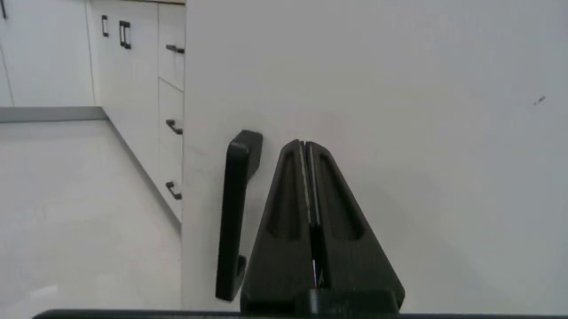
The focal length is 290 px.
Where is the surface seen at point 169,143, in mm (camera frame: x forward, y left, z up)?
(939, 368, 56)

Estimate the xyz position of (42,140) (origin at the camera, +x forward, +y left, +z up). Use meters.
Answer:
(1.582, 1.331, 0.110)

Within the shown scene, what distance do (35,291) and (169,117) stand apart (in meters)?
0.607

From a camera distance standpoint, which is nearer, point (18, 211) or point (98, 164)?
point (18, 211)

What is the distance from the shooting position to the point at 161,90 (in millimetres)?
966

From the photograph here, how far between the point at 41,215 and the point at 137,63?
683mm

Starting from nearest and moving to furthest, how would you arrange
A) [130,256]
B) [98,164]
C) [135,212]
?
[130,256] < [135,212] < [98,164]

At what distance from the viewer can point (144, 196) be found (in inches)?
50.14

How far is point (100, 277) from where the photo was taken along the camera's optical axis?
85.7 centimetres

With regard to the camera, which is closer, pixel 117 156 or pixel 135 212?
pixel 135 212

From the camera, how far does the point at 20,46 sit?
159.0cm

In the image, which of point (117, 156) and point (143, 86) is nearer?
point (143, 86)

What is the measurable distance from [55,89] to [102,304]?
5.104 feet

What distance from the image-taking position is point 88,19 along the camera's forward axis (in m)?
1.704

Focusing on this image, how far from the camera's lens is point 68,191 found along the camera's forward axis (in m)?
1.218

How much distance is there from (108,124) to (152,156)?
3.587 ft

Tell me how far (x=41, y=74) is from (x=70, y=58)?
7.18 inches

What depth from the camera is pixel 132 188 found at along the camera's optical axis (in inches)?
51.93

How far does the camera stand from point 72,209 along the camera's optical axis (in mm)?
1120

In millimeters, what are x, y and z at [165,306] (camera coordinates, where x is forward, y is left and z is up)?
(802, 328, -406)

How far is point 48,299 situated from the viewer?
0.774 meters

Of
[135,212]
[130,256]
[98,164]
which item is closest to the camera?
[130,256]

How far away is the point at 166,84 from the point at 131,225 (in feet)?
1.819
